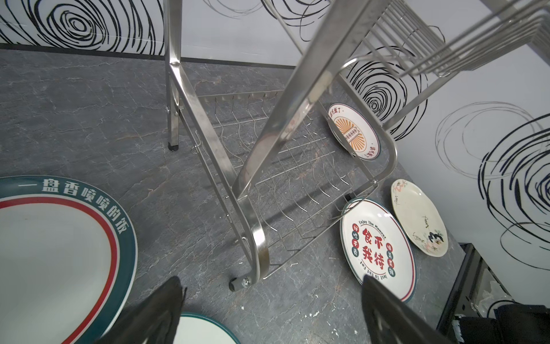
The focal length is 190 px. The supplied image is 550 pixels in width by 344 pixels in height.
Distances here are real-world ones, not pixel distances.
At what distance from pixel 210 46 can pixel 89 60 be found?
247 millimetres

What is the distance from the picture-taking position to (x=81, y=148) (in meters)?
0.268

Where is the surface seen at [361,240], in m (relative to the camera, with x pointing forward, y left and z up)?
(0.409, -0.187, -0.131)

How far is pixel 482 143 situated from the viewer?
1.730ft

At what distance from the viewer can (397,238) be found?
44.9 centimetres

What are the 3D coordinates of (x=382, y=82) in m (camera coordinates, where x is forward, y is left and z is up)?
(0.689, -0.392, 0.308)

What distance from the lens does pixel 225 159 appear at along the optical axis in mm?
177

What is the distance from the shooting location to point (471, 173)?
0.558m

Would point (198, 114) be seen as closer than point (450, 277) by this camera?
Yes

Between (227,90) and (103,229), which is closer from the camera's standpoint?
(103,229)

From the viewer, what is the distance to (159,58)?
416 mm

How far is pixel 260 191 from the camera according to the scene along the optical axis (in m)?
0.360

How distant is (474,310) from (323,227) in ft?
1.393

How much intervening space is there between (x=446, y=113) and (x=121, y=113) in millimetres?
811

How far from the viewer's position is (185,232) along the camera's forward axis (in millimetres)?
274

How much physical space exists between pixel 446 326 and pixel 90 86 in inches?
31.12

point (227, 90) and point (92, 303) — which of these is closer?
point (92, 303)
